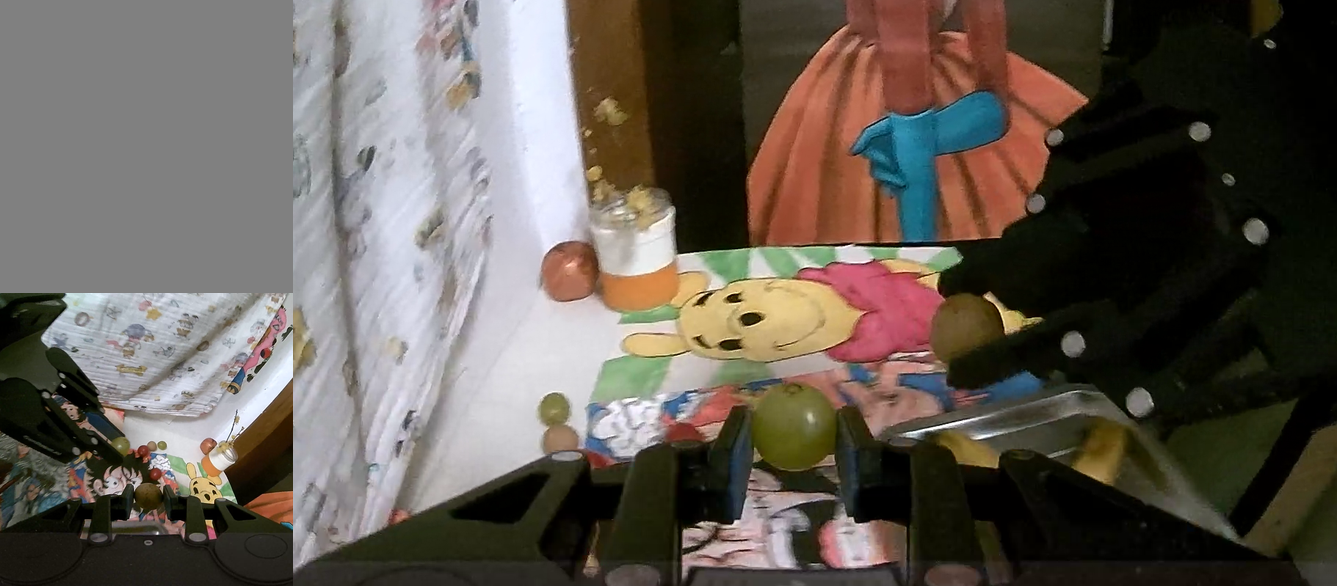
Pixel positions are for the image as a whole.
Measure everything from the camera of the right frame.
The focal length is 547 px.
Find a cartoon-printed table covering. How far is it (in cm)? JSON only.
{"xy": [758, 293], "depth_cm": 54.7}
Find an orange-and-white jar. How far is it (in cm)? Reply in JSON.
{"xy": [634, 249], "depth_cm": 49.2}
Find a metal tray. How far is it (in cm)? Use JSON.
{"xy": [993, 424], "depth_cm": 36.1}
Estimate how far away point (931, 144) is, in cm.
79.9
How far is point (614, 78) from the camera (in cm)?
51.6
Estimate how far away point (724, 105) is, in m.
0.749
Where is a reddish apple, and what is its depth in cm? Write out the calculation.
Pixel: (570, 270)
Edges: (570, 241), (570, 302)
Size in pixels = 302 - 241 = 61 px
Physical size ≈ 6.3 cm
Distance from the camera = focal length × physical size / size in pixels = 547 × 6.3 / 61 = 56.5 cm
